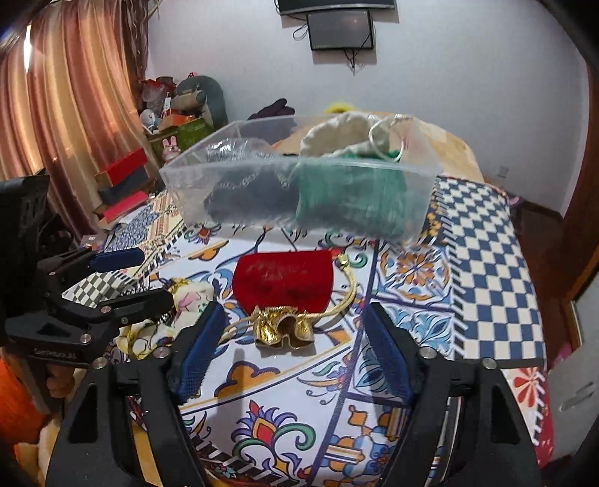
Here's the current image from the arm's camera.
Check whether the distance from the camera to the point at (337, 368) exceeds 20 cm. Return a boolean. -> false
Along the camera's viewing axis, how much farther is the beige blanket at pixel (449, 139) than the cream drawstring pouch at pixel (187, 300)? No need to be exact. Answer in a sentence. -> Depth difference is 46 cm.
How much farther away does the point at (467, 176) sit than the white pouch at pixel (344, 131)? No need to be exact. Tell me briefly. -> Approximately 33 cm.
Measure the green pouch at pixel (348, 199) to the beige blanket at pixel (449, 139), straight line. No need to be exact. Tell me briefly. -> Roughly 77 cm in a straight line.
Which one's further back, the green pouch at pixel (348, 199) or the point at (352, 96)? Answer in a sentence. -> The point at (352, 96) is the farther one.
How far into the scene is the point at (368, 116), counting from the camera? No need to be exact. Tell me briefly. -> 17 cm, roughly.
